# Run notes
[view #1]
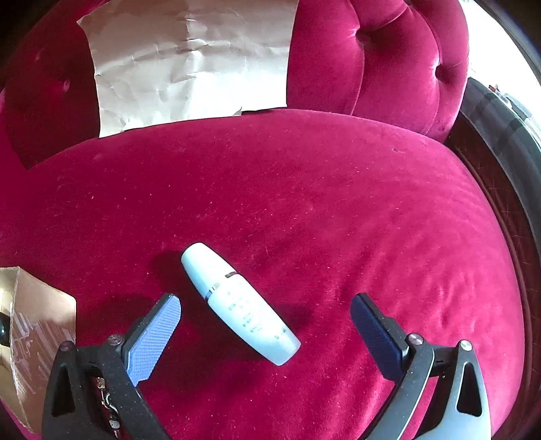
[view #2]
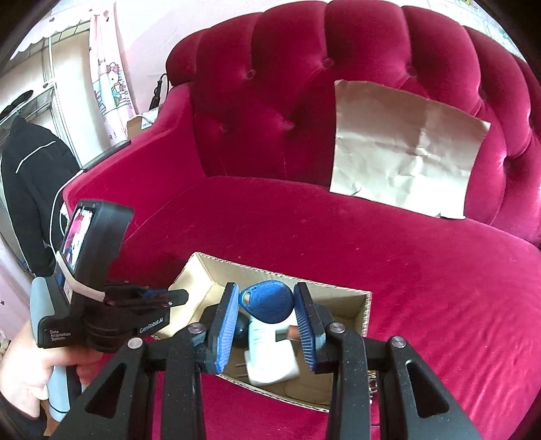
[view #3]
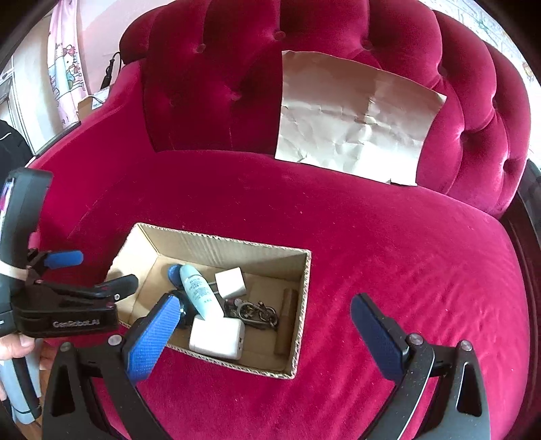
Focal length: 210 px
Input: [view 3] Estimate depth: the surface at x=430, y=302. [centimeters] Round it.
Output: 22 centimeters
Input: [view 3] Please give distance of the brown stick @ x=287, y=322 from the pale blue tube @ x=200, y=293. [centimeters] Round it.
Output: 10 centimeters
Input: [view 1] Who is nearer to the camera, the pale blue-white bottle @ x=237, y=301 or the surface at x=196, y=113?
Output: The pale blue-white bottle @ x=237, y=301
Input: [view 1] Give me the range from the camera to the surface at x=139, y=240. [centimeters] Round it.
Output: 15 centimeters
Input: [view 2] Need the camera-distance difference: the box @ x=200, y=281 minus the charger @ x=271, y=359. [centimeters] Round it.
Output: 8 centimeters
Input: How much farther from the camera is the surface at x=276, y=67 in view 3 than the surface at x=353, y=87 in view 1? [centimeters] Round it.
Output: 7 centimeters
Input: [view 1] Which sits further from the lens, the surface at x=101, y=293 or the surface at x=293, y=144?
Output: The surface at x=293, y=144
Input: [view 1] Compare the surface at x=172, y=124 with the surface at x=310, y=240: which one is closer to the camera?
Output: The surface at x=310, y=240
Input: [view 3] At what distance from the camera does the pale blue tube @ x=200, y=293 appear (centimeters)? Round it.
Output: 20 centimeters
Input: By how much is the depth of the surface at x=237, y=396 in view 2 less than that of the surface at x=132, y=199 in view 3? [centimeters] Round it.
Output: 18 centimeters
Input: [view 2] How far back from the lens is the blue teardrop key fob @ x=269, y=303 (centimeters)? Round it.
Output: 11 centimeters
